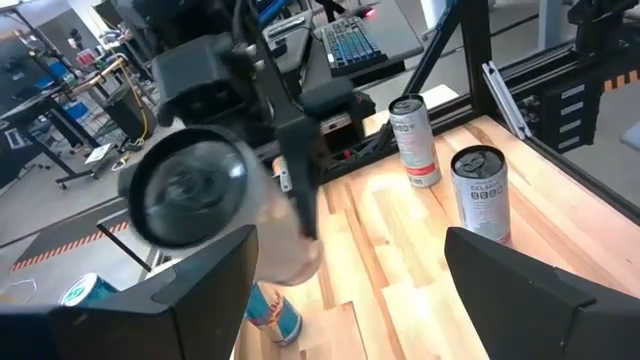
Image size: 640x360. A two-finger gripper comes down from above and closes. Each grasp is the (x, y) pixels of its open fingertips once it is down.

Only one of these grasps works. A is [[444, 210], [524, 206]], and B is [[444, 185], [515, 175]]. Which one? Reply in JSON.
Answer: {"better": "B", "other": "slips"}

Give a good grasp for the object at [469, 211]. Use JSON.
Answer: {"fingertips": [[444, 184], [517, 177]]}

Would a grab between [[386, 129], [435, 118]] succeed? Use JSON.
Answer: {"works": true}

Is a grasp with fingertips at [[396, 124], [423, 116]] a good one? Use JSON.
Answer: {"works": false, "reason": "too_narrow"}

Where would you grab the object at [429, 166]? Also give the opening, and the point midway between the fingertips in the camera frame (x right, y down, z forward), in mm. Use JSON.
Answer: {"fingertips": [[386, 127], [434, 113]], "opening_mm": 75, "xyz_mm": [136, -98, 506]}

